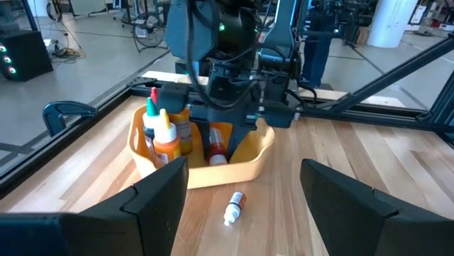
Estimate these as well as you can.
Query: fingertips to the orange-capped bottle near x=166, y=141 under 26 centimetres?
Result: Yes.
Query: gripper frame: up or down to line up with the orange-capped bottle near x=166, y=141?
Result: Down.
